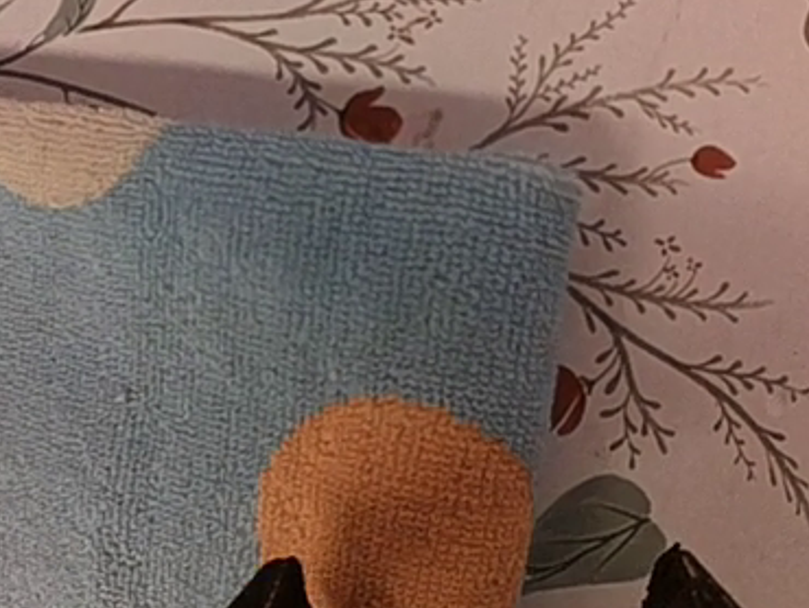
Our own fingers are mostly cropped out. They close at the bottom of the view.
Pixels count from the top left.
How far must I translate sideways so my jaws align with the blue towel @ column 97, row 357? Use meters.
Answer: 0.061 m left, roughly.
Tell me the distance between the camera and the blue towel. Use meters.
Answer: Maybe 0.110 m.
